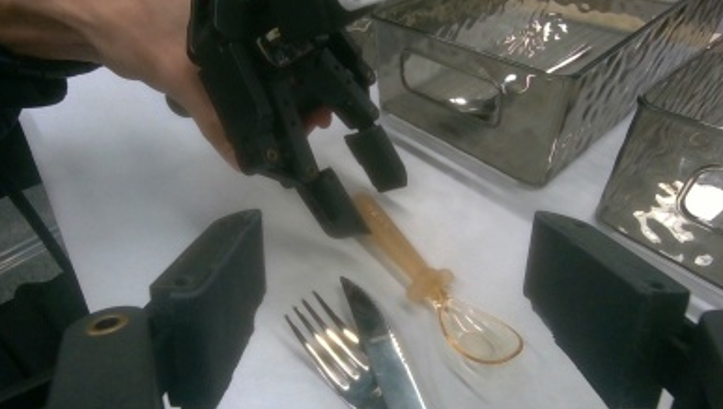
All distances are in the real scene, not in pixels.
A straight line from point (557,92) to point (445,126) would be 87 millimeters long.
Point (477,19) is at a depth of 367 millimeters.
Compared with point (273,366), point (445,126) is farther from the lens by 98 millimeters.
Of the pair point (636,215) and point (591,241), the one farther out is point (636,215).
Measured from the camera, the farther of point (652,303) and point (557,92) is point (557,92).
